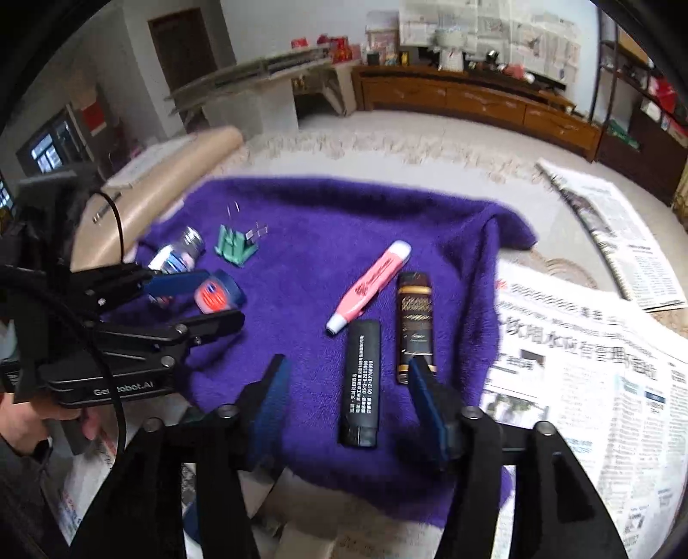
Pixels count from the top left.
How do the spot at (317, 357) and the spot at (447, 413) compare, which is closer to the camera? The spot at (447, 413)
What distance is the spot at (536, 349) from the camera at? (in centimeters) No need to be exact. 15 cm
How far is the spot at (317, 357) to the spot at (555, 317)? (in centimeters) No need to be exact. 18 cm
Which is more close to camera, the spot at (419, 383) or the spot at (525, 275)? The spot at (419, 383)
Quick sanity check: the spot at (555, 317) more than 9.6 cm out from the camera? Yes
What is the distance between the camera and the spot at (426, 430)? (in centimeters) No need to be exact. 9 cm
